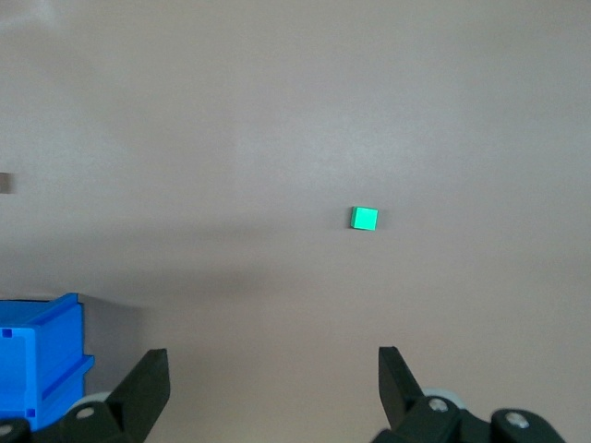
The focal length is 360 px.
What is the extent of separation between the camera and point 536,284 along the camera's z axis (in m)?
0.648

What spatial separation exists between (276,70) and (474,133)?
355 millimetres

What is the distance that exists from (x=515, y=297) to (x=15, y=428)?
735 millimetres

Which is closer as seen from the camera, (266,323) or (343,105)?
(343,105)

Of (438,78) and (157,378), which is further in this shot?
(438,78)

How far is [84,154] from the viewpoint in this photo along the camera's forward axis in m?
0.607

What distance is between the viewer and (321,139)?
61.1 cm

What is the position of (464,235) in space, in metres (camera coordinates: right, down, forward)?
(0.297, 0.023, 0.635)

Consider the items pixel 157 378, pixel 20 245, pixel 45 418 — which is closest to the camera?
pixel 157 378

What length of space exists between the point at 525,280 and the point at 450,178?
23.7 cm

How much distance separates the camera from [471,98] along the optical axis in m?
0.606

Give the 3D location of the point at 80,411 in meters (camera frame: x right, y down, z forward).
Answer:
(-0.062, 0.054, 0.101)

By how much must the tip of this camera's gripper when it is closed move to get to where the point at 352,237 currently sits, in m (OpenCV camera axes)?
(0.107, -0.034, 0.468)

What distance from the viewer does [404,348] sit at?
0.658 meters

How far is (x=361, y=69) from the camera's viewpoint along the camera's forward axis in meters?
0.598

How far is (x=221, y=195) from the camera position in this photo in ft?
2.032

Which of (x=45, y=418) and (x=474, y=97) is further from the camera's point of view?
(x=474, y=97)

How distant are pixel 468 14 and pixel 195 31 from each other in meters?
0.455

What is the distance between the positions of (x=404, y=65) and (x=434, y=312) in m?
0.437

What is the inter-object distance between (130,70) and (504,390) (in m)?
0.887

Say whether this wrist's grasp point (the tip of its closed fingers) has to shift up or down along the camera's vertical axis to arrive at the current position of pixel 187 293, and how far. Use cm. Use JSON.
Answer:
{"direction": "down", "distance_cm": 6.8}

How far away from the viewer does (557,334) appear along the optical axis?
0.660m

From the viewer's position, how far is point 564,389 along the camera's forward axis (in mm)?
673

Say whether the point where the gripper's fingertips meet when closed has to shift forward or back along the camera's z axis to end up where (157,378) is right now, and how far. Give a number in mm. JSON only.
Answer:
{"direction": "back", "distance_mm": 25}

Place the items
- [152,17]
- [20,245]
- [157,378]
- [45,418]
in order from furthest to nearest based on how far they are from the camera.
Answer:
[20,245]
[152,17]
[45,418]
[157,378]

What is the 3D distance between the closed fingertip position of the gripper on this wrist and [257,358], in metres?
0.531

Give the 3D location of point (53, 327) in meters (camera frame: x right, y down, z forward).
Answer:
(-0.376, 0.160, 0.544)
